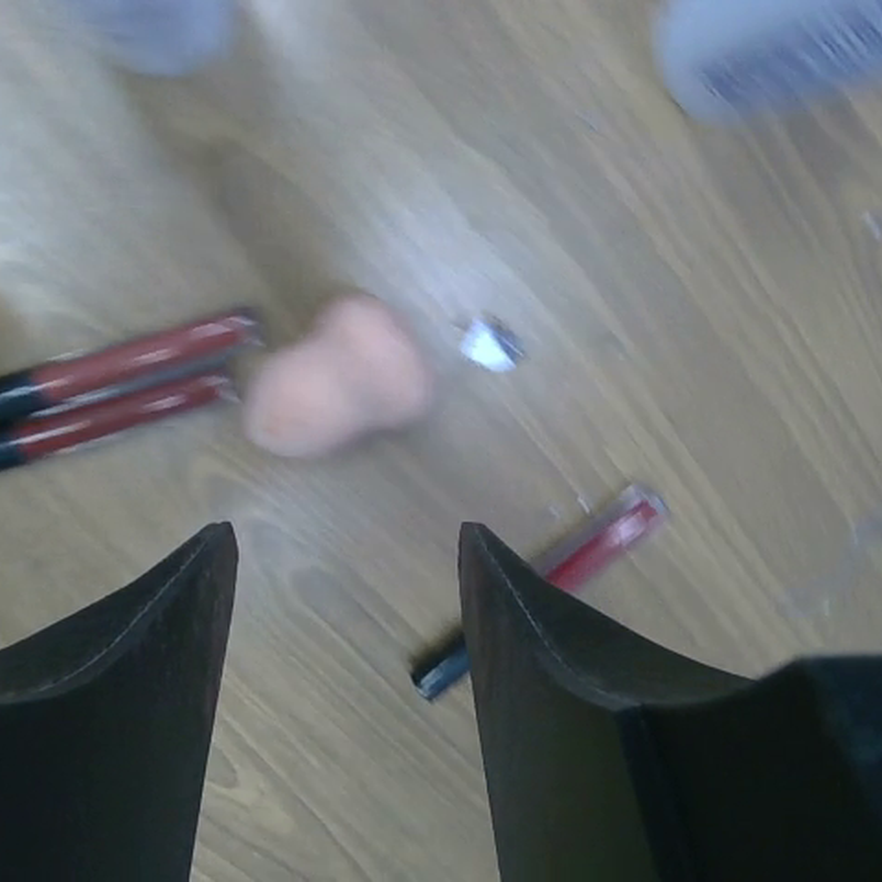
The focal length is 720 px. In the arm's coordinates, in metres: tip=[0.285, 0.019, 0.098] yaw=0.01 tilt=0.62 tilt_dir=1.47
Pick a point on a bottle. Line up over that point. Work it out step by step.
Bottle: pixel (734, 59)
Where the gripper would land: (335, 460)
Error right in the image ~ 0.100 m
Error up in the image ~ 0.104 m
Image right, in the arm's axes = (cos(yaw), sin(yaw)) = (cos(0.01), sin(0.01)) = (1.000, 0.010)
Image up, in the arm's axes = (-sin(yaw), cos(yaw)) = (-0.010, 1.000)
Move = error right * image right + error up * image up = 0.100 * (1.000, 0.010) + 0.104 * (-0.010, 1.000) = (0.099, 0.105) m
Target = tip + move = (0.285, 0.019) + (0.099, 0.105) = (0.384, 0.124) m
Distance to move = sqrt(0.099**2 + 0.105**2) = 0.144 m
Lined up before the move (within 0.02 m)? 0.144 >= 0.02, so no
